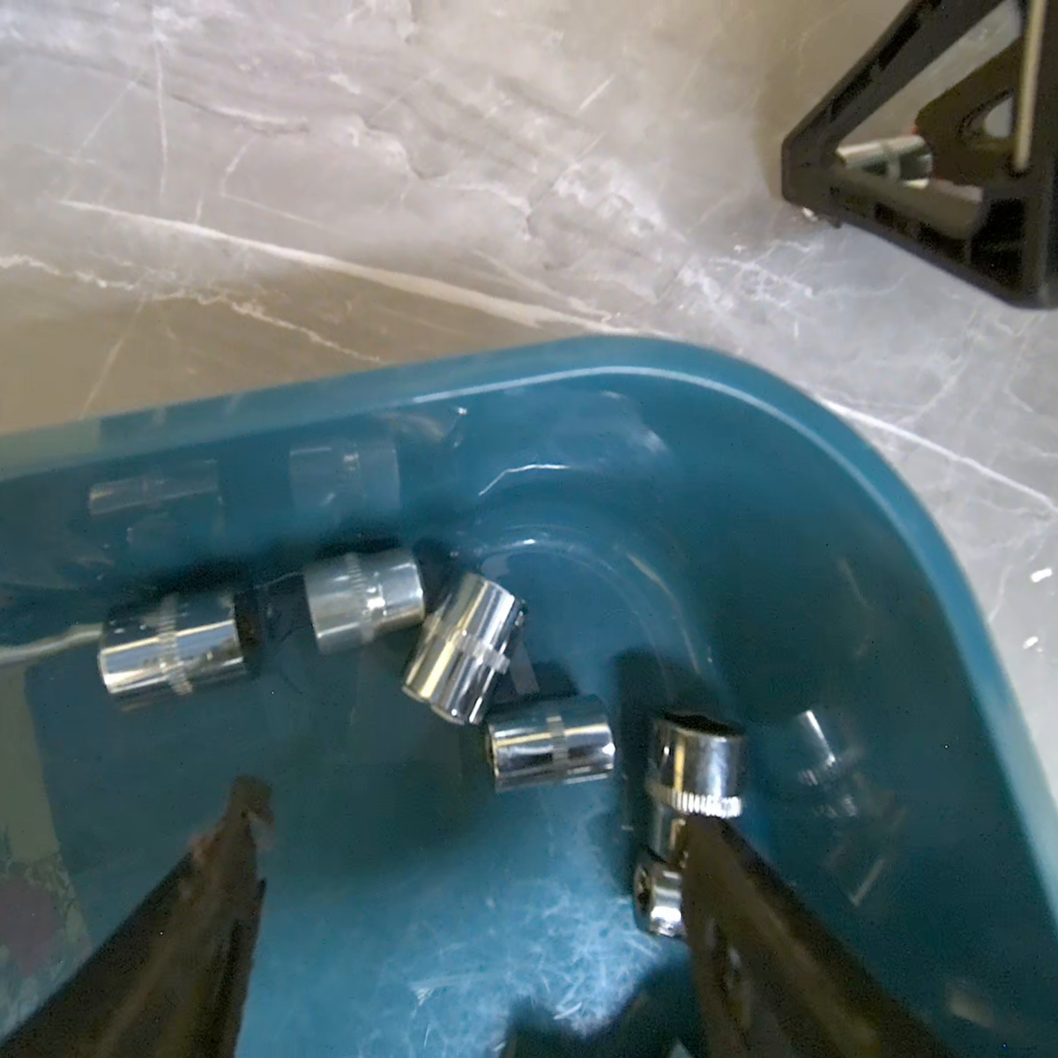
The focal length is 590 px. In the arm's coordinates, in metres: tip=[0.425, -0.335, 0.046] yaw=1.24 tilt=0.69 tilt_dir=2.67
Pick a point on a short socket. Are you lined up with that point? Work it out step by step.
Short socket: pixel (361, 589)
Going straight down, the gripper lands at: (445, 799)
Error right in the picture ≈ -0.018 m
Error up in the picture ≈ 0.040 m
Picture right, in the arm's axes = (cos(yaw), sin(yaw)) = (cos(1.24), sin(1.24)) = (0.325, 0.946)
Picture up, in the arm's axes = (-sin(yaw), cos(yaw)) = (-0.946, 0.325)
Move = error right × picture right + error up × picture up = -0.018 × (0.325, 0.946) + 0.040 × (-0.946, 0.325) = (-0.044, -0.004) m
Goal = tip + move = (0.425, -0.335) + (-0.044, -0.004) = (0.381, -0.339) m
Distance to move = √((-0.044)² + (-0.004)²) = 0.044 m
Lined up (within 0.02 m)? 0.044 ≥ 0.02, so no
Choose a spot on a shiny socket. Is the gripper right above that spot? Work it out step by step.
Shiny socket: pixel (455, 666)
Going straight down, the gripper lands at: (445, 799)
Error right in the picture ≈ 0.001 m
Error up in the picture ≈ 0.027 m
Picture right, in the arm's axes = (cos(yaw), sin(yaw)) = (cos(1.24), sin(1.24)) = (0.325, 0.946)
Picture up, in the arm's axes = (-sin(yaw), cos(yaw)) = (-0.946, 0.325)
Move = error right × picture right + error up × picture up = 0.001 × (0.325, 0.946) + 0.027 × (-0.946, 0.325) = (-0.025, 0.010) m
Goal = tip + move = (0.425, -0.335) + (-0.025, 0.010) = (0.400, -0.325) m
Distance to move = √((-0.025)² + 0.010²) = 0.027 m
Lined up (within 0.02 m)? 0.027 ≥ 0.02, so no
